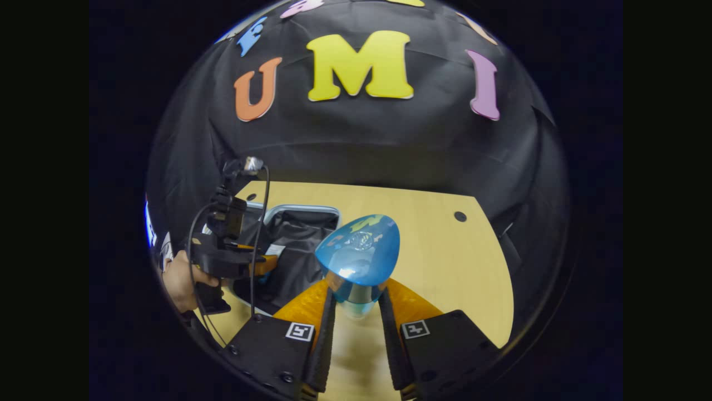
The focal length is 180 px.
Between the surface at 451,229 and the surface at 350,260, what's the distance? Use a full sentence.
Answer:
The distance separating the surface at 451,229 and the surface at 350,260 is roughly 50.4cm.
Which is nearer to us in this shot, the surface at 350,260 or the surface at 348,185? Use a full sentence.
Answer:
Between the surface at 348,185 and the surface at 350,260, the nearer to the camera turns out to be the surface at 350,260.
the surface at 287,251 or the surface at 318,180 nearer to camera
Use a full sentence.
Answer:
Between the surface at 287,251 and the surface at 318,180, the lens is nearest to the surface at 287,251.
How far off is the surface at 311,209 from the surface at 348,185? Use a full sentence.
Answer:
A straight line from the surface at 348,185 to the surface at 311,209 would be 25.6cm long.
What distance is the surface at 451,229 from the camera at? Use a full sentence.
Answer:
The camera sees the surface at 451,229 at a depth of 47.7cm.
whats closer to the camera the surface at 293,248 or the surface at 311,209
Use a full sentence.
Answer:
Out of the surface at 293,248 and the surface at 311,209, closest to the camera is the surface at 293,248.
